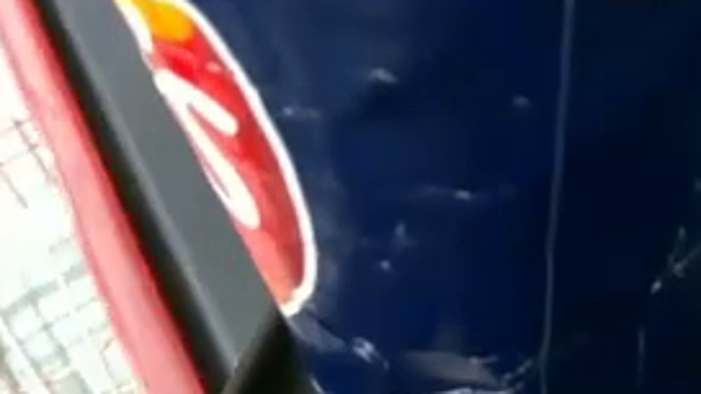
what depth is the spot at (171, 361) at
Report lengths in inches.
9.7 inches.
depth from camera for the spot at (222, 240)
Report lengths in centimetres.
The depth is 26.0 centimetres.
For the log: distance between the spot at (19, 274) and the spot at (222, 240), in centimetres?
Just about 124.2 centimetres.
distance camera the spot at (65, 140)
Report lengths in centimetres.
The depth is 30.5 centimetres.
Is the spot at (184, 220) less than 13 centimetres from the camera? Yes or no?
No.
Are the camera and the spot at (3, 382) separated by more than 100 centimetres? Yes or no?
Yes.
